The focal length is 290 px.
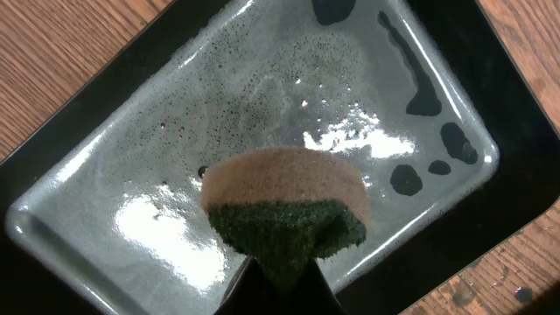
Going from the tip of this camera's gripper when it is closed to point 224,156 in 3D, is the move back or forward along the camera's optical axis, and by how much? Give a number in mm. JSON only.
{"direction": "forward", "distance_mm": 69}

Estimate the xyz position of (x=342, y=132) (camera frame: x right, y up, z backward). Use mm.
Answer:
(36, 15, -164)

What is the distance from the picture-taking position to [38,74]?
0.513 feet

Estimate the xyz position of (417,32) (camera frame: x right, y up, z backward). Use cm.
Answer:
(7.4, 6.8, -15.2)

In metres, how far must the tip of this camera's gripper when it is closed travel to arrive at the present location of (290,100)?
0.092

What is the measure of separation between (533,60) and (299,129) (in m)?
0.144

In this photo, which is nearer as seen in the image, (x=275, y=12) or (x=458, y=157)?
(x=275, y=12)

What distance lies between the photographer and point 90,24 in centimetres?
15.2

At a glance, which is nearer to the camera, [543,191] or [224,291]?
[543,191]

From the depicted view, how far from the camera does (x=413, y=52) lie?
15.5cm

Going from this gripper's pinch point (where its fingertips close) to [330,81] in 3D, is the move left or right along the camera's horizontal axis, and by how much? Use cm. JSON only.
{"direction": "right", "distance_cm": 2.8}

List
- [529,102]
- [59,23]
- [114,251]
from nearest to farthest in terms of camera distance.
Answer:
[529,102], [59,23], [114,251]

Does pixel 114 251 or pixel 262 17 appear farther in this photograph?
pixel 114 251

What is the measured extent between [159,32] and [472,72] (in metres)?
0.153

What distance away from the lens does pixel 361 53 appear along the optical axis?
6.09 inches

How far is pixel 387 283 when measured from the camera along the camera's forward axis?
0.166 m

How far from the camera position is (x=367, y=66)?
6.16 inches

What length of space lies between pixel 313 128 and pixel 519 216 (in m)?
0.115

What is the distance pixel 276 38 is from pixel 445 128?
0.360 feet

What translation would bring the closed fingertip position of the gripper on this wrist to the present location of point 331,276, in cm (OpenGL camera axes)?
(3.4, -4.3, -8.9)

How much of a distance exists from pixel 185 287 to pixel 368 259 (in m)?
0.118

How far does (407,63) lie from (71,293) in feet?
0.791

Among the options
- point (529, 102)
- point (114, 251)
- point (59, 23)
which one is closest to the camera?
point (529, 102)

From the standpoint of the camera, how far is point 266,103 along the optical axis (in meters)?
0.159

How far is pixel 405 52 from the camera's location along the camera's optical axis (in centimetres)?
15.5

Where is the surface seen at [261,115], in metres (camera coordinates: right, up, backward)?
(-0.011, 0.024, -0.160)

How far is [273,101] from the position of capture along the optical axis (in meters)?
0.159
